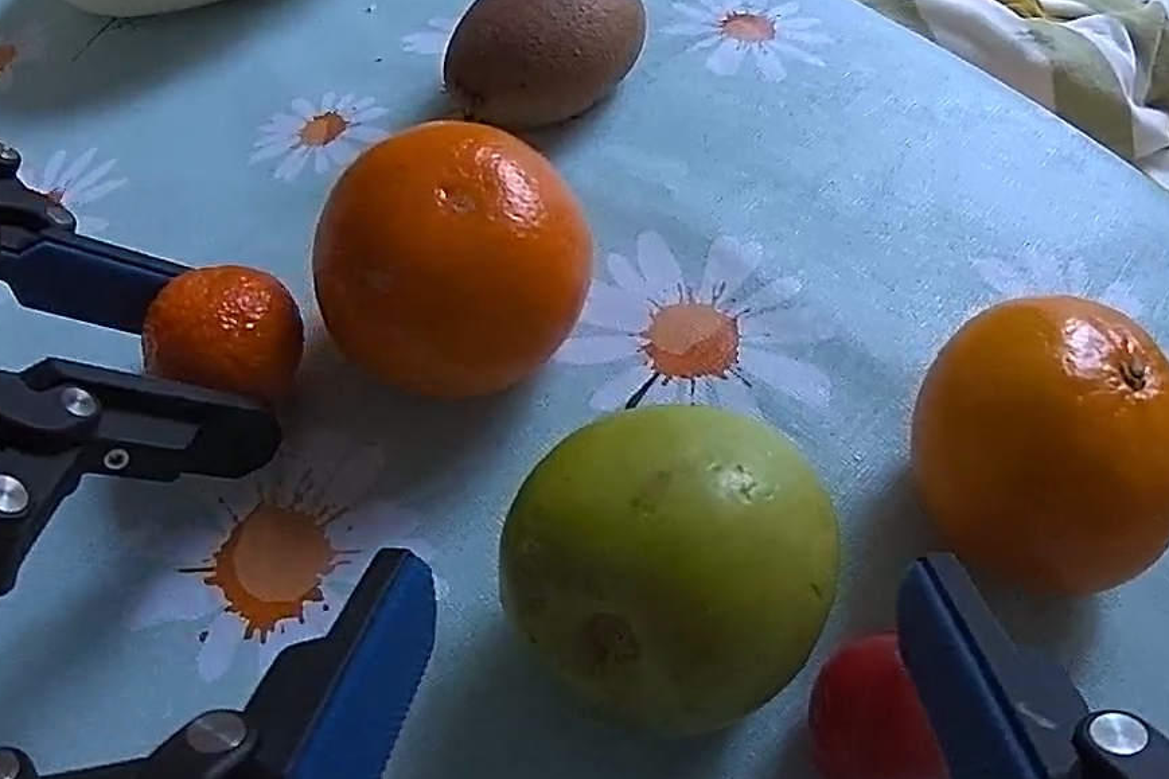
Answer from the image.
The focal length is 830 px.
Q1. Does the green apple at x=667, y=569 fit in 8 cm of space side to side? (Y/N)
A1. Y

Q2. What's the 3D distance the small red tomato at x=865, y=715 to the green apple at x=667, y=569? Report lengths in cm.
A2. 4.6 cm

